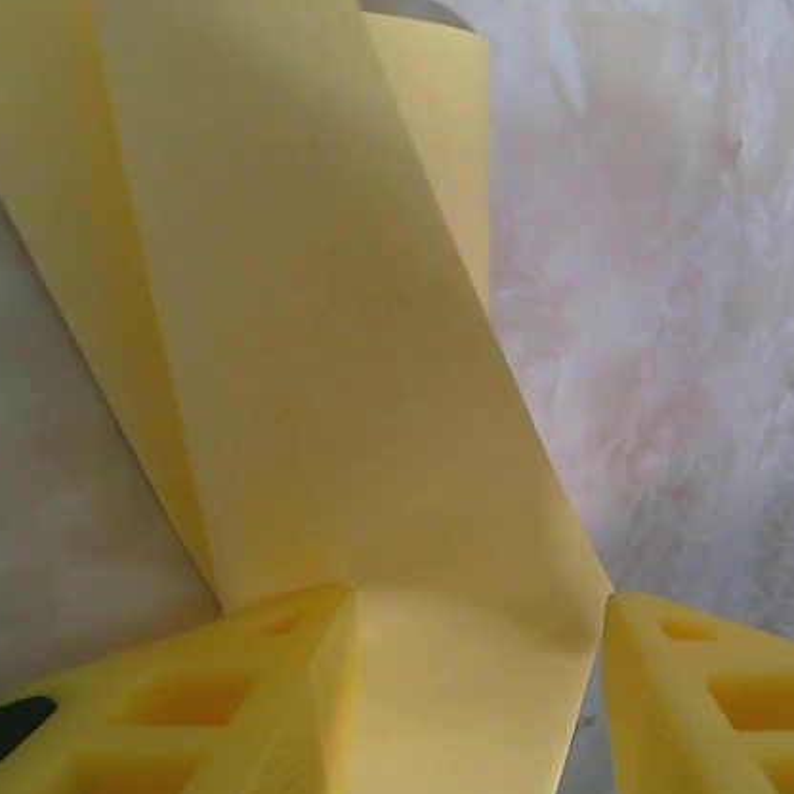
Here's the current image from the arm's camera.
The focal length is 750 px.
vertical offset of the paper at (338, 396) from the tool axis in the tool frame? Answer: Shift 2.4 centimetres up.
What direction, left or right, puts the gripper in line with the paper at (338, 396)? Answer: Left, that's it.
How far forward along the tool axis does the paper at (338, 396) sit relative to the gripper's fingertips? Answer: Approximately 1.6 centimetres.
